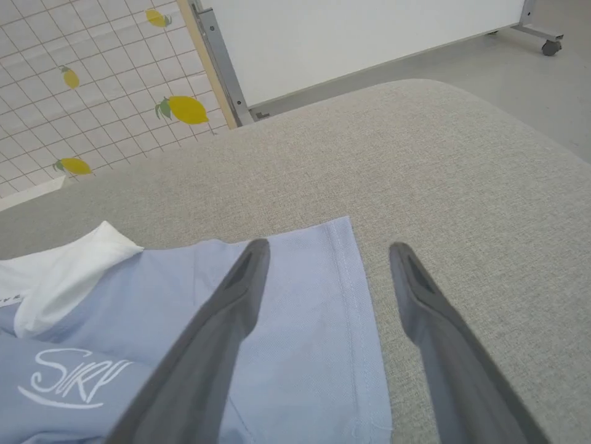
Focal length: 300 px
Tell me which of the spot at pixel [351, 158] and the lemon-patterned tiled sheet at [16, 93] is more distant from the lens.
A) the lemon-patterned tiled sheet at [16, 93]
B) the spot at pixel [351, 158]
A
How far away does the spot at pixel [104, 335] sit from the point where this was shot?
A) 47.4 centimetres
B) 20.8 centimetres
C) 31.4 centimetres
B
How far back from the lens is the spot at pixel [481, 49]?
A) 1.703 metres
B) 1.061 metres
B
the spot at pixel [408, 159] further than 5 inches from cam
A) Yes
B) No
A
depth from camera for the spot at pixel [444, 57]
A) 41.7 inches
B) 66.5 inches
A
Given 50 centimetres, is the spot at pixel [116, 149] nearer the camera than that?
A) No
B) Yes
A
